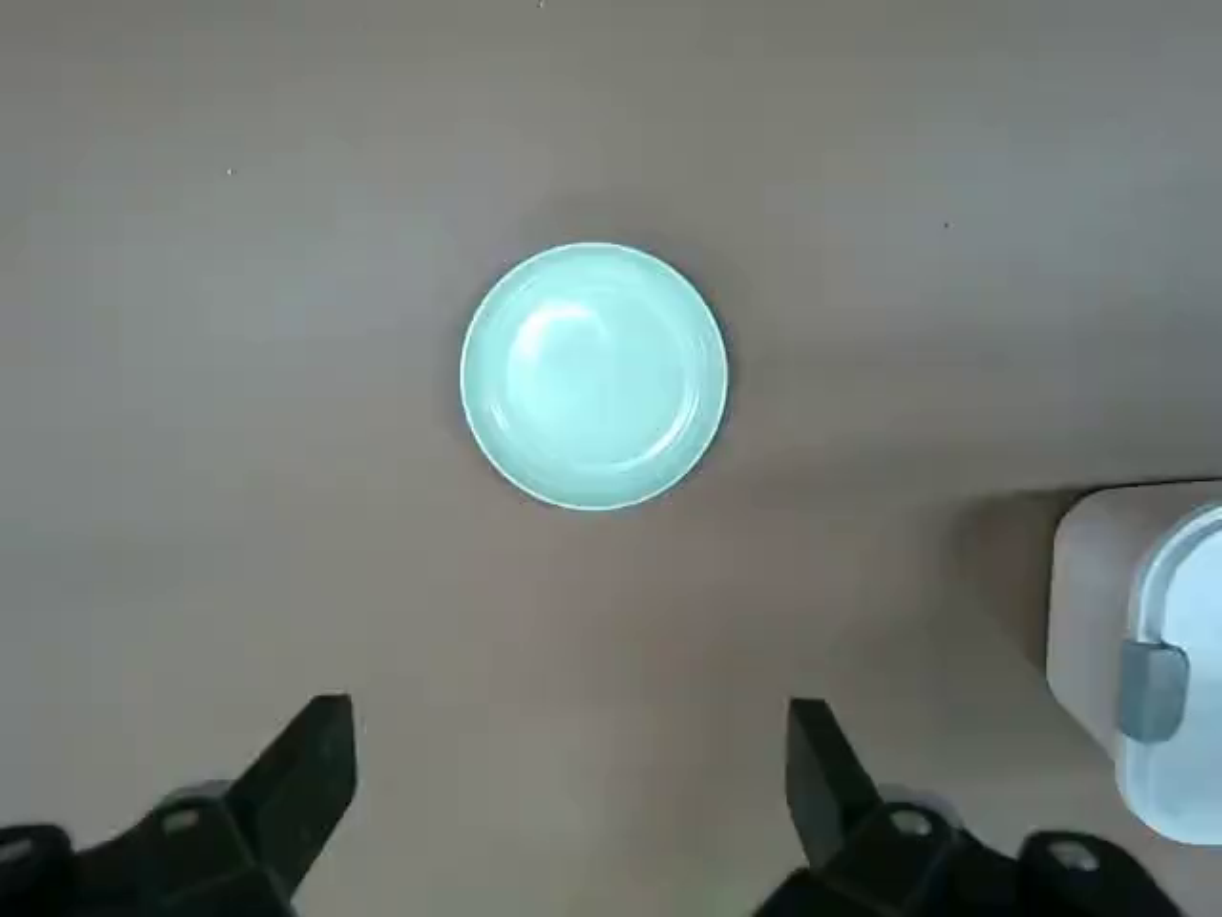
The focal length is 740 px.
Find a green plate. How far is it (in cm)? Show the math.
Location: (596, 377)
Edge pixels: (593, 243), (593, 509)
Size in pixels = 509 - 243 = 266 px
Actual size ≈ 19.9 cm
Depth = focal length * actual size / size in pixels = 740 * 19.9 / 266 = 55.4 cm
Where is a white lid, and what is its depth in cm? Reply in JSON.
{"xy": [1169, 782], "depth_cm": 48.1}
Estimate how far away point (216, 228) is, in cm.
55.7
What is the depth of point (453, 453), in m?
0.591
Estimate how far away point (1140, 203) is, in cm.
55.3
